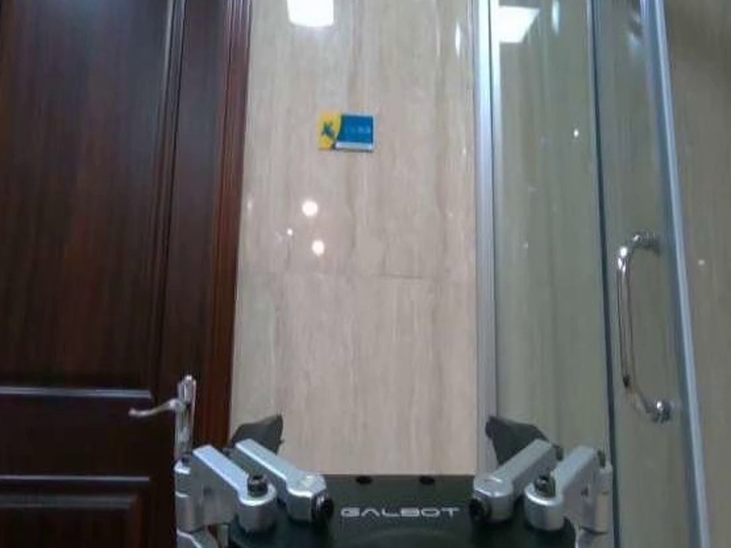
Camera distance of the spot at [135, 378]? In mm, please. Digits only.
947
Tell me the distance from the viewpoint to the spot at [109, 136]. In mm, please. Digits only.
1012
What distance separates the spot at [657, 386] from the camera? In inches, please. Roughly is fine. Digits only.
19
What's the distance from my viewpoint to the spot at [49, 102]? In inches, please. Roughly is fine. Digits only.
40
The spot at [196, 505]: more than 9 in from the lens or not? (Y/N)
N.
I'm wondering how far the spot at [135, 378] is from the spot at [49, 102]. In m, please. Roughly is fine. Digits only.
0.53
